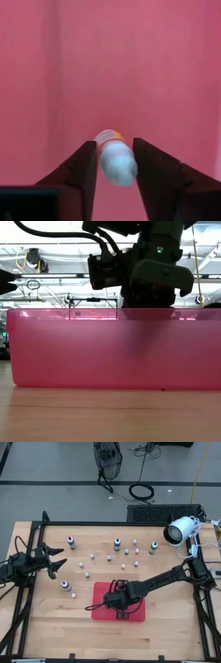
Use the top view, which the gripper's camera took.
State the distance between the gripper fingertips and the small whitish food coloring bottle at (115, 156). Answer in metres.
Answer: Roughly 0.020 m.
